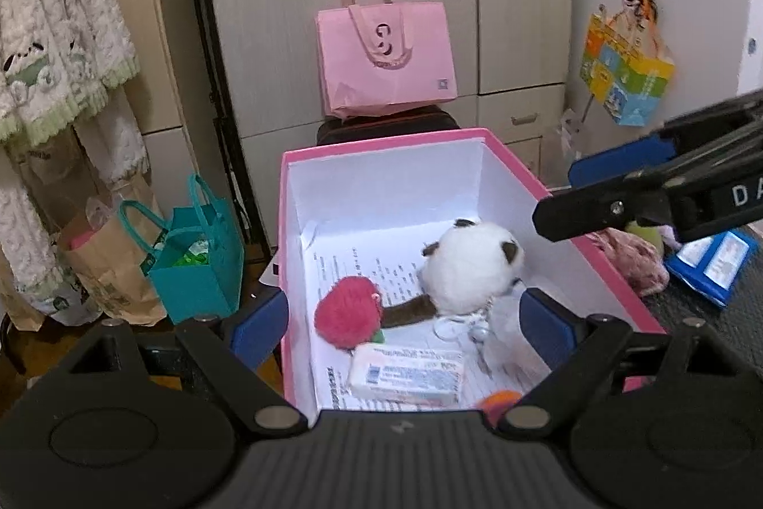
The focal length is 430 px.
Ignore everything else; how wide is the white plush at (468, 271)?
Answer:
about 0.083 meters
What is the distance between the blue packet at (709, 263) and the red pompom at (348, 315), measured point to point?
Answer:
about 0.366 meters
